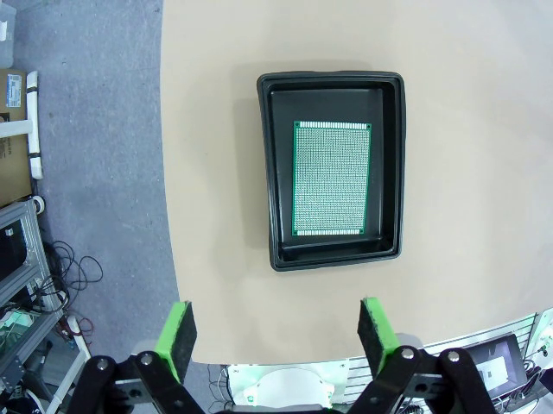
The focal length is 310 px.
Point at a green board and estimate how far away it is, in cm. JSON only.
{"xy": [331, 150], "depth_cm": 30.6}
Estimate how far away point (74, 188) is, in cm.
114.7
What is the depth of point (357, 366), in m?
0.562
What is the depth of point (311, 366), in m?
0.554
